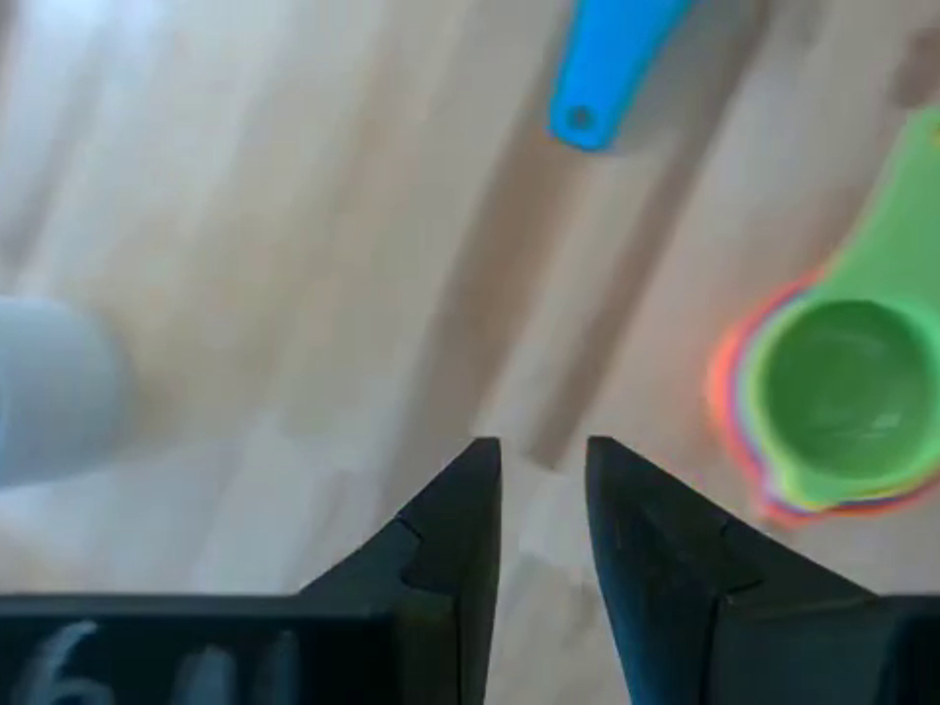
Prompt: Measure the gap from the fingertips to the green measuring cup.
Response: 17.0 centimetres.

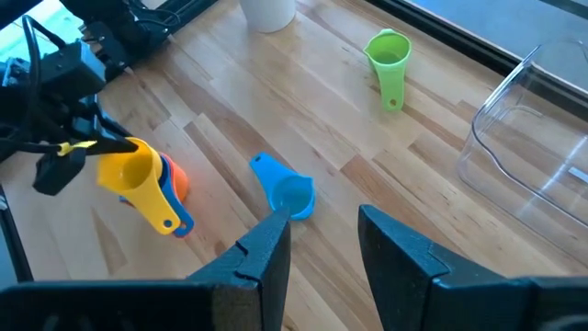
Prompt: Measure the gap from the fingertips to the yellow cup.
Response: 37.1 centimetres.

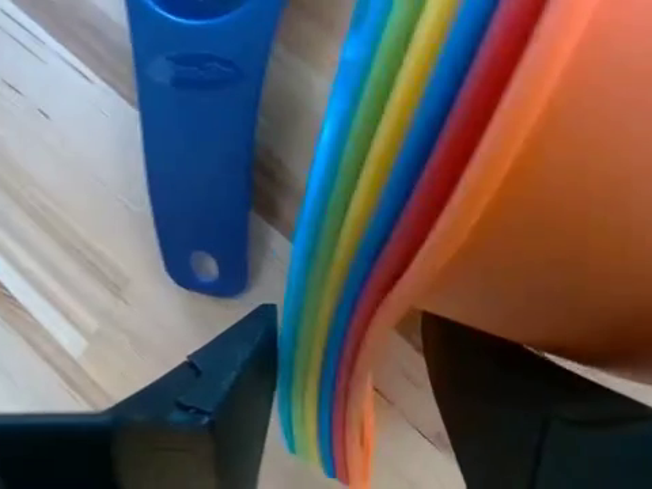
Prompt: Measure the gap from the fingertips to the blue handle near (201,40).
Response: 7.2 centimetres.

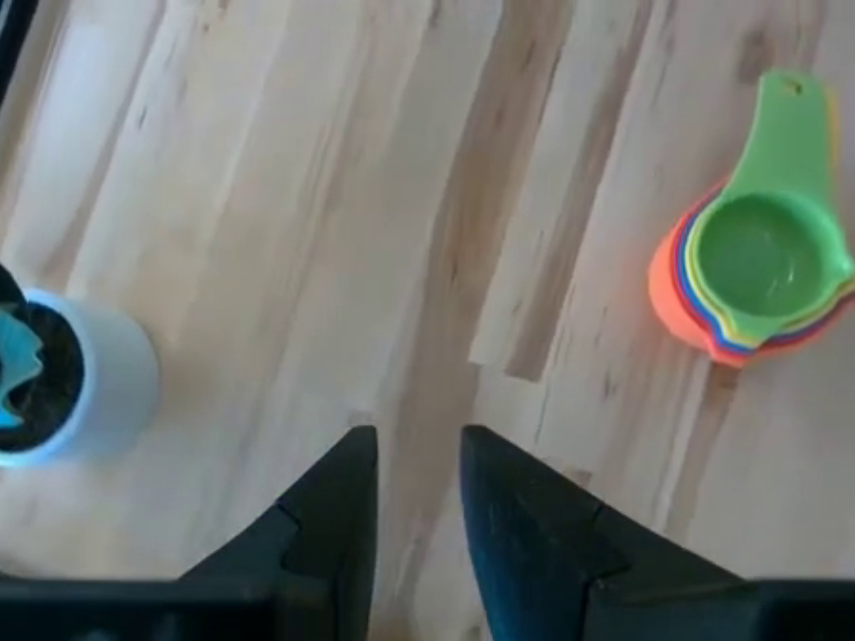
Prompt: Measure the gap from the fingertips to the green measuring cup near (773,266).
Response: 28.1 centimetres.

